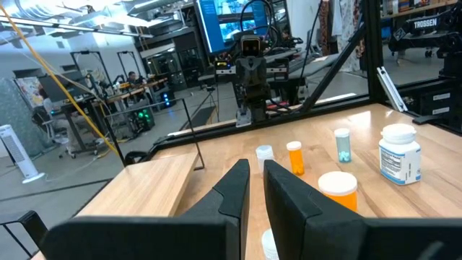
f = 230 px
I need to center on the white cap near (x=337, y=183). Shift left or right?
Right
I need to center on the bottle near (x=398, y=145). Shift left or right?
Right
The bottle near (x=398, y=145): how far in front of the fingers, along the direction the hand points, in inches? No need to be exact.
8 in
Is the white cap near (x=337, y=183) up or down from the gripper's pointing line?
Down
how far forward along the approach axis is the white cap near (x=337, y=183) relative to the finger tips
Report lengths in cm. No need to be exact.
15 cm
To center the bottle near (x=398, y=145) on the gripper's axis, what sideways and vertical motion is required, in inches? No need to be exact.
Right: 9 in / down: 3 in
